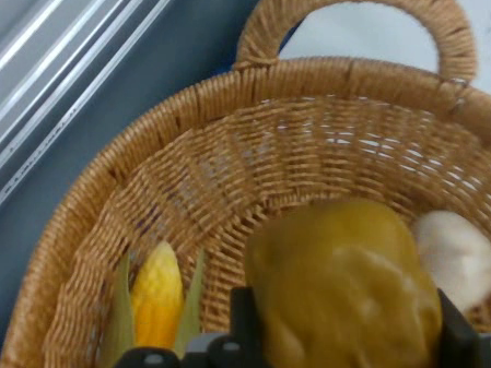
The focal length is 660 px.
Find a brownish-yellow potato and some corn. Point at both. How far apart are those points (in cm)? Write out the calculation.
Brownish-yellow potato: pixel (348, 306), depth ≈ 15.1 cm
Corn: pixel (159, 294), depth ≈ 33.7 cm
Offset in the image plane ≈ 6.7 cm
Depth offset = 33.7 - 15.1 = 18.6 cm
Total distance = √(offset in the image plane² + depth offset²) = √(6.7² + 18.6²) = 19.8 cm
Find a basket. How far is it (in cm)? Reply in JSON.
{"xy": [238, 158], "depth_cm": 36.7}
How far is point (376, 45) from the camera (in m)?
0.402
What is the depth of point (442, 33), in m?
0.303
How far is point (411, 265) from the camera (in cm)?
16.0
